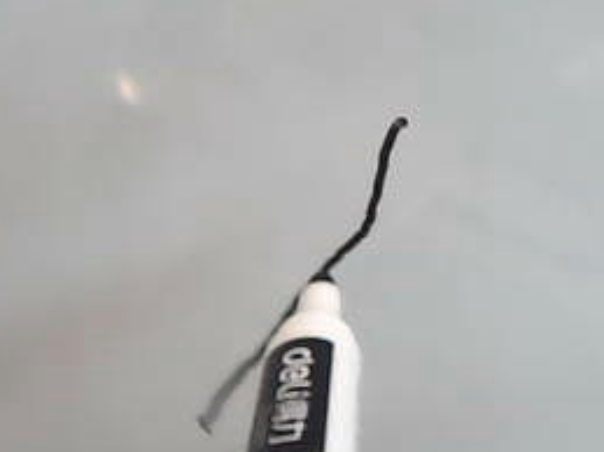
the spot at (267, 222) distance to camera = 276 mm
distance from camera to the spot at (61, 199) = 302 mm
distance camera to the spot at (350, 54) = 261 mm
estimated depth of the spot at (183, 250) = 290 mm
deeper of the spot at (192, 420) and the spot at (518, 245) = the spot at (192, 420)
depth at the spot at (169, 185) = 285 mm
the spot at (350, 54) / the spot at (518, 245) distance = 63 mm
